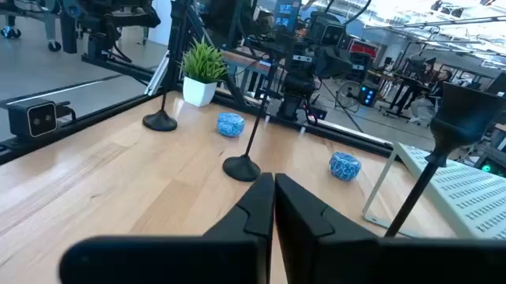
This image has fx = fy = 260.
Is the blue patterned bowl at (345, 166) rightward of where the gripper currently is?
yes
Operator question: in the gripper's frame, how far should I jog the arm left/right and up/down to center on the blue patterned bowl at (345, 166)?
right 17.7 cm / down 17.6 cm
